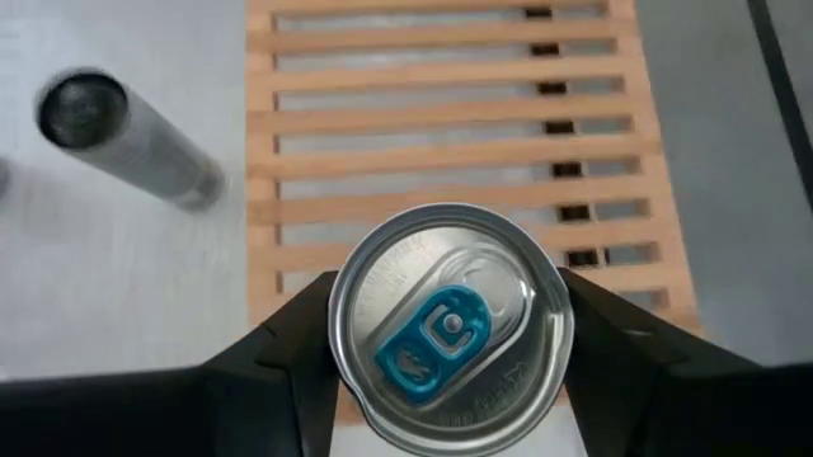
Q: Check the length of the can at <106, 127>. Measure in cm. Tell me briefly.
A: In the real world, the longest dimension of the can at <106, 127> is about 15.2 centimeters.
